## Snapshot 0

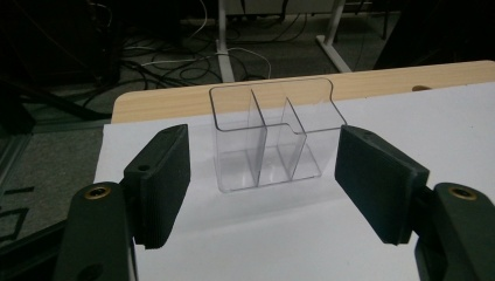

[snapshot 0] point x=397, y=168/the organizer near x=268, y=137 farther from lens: the organizer near x=268, y=137
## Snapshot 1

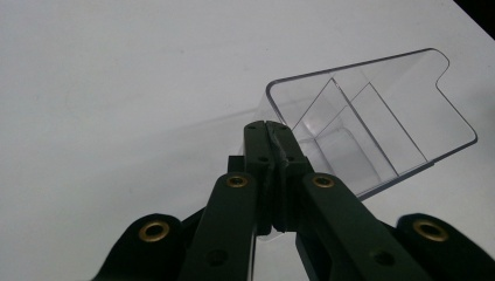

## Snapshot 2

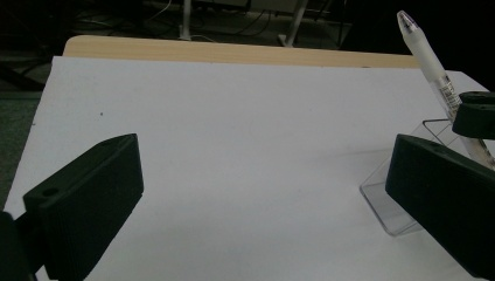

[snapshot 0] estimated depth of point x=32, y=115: 45.3 in
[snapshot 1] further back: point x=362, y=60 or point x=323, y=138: point x=362, y=60
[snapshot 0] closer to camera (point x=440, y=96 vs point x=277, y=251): point x=277, y=251
